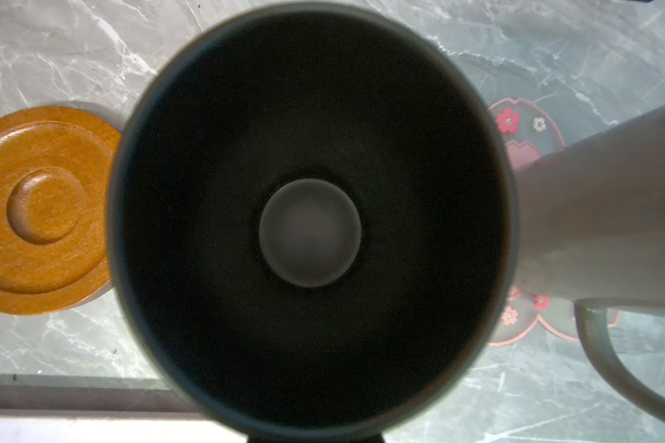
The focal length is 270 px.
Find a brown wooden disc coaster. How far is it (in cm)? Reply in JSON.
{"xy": [28, 173], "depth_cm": 15.0}
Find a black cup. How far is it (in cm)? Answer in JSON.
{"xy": [307, 382], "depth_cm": 7.6}
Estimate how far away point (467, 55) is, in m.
0.190
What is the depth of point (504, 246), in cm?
6.0
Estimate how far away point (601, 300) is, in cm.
12.0
